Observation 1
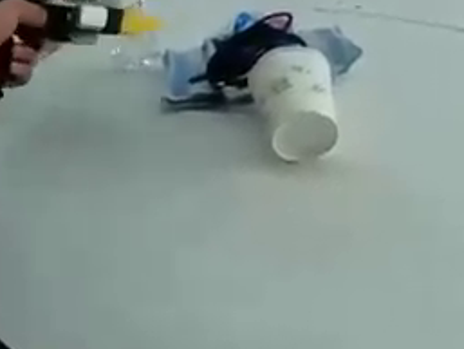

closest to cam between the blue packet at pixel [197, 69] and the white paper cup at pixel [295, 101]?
the white paper cup
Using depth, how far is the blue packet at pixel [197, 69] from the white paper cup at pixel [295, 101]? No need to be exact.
18 cm
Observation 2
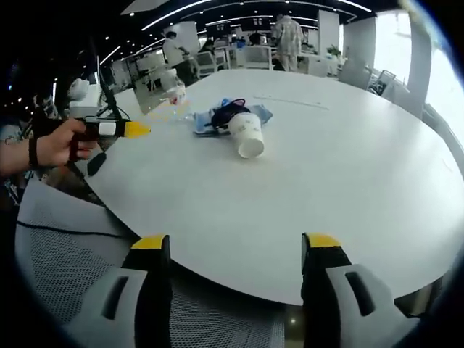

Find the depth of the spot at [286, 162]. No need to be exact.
29 cm
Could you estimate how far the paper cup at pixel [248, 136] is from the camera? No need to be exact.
28 cm
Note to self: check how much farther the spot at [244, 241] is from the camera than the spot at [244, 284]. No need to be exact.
4 cm
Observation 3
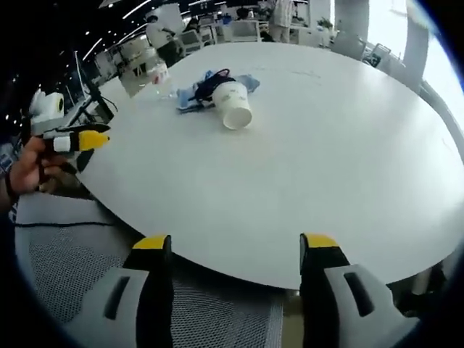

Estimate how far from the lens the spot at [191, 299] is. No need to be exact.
14 cm
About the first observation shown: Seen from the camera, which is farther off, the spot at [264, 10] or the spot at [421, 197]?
the spot at [264, 10]
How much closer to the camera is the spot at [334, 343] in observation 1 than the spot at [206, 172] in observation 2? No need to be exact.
10 cm
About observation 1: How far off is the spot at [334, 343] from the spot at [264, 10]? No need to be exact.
52 cm
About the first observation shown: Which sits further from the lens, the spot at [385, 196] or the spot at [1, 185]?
the spot at [1, 185]
